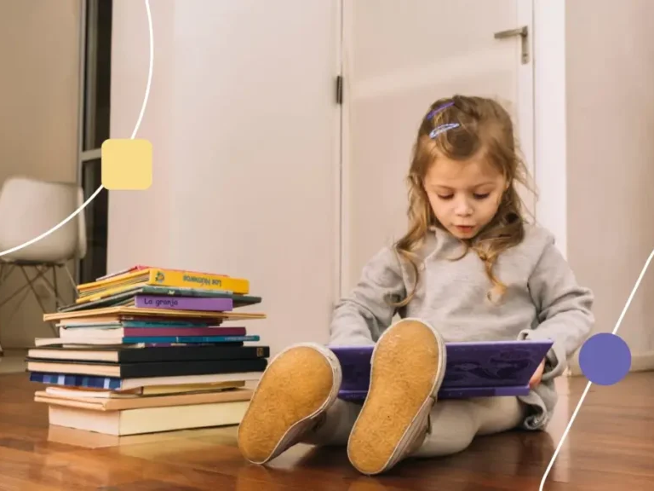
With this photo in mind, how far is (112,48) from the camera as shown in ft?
9.79

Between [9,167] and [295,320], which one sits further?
[9,167]

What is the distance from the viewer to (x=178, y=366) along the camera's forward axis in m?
1.41

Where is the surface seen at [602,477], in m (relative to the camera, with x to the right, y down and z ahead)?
(0.33, 0.28, 1.01)

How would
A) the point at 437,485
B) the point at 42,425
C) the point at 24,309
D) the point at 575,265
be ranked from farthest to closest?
the point at 24,309
the point at 575,265
the point at 42,425
the point at 437,485

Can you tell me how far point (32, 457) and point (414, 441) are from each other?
1.68 feet

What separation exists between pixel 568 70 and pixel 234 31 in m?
1.09

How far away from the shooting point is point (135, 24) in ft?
9.40

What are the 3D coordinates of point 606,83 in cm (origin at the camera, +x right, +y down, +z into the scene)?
(95, -55, 288)

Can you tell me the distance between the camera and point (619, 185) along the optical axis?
2971 millimetres

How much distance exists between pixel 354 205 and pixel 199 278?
5.53ft

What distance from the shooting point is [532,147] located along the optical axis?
8.85 feet

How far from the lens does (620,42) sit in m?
2.98

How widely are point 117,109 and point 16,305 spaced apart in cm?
199

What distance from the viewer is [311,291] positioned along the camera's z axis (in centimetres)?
299

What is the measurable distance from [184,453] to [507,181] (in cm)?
62

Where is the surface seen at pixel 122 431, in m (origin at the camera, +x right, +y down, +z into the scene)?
(-0.33, 0.30, 1.34)

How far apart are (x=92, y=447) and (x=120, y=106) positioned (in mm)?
1918

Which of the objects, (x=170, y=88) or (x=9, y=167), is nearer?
(x=170, y=88)

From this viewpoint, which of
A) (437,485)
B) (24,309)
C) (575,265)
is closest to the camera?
(437,485)

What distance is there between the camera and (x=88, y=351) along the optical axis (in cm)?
140

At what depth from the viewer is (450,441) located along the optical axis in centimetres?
112
